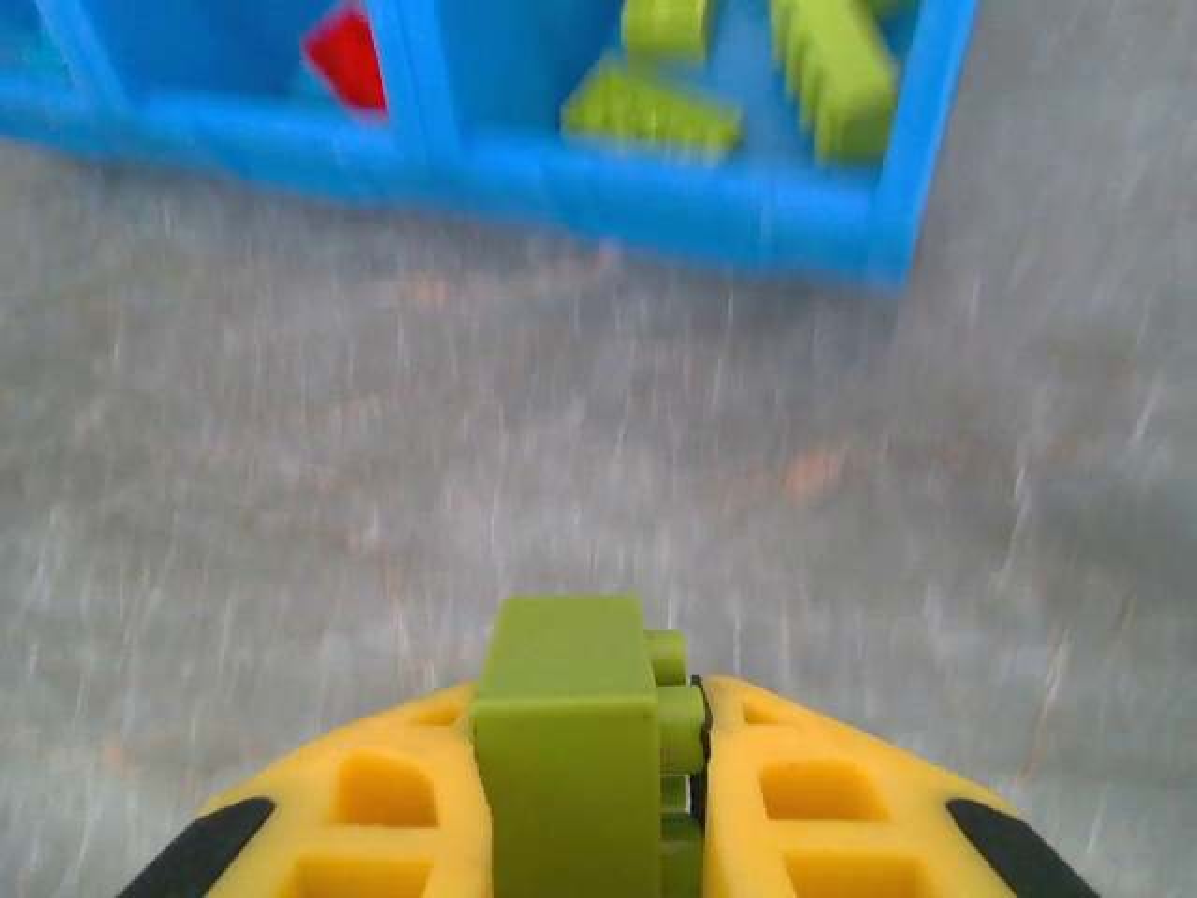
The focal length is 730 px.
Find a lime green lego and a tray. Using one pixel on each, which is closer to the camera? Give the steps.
Lime green lego: at (573, 732), depth ≈ 7.3 cm
Tray: at (713, 214), depth ≈ 21.6 cm
Compare the depths: 7.3 < 21.6
Closer: lime green lego
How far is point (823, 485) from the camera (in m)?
0.232
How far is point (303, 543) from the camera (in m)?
0.273
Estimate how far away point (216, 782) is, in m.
0.253
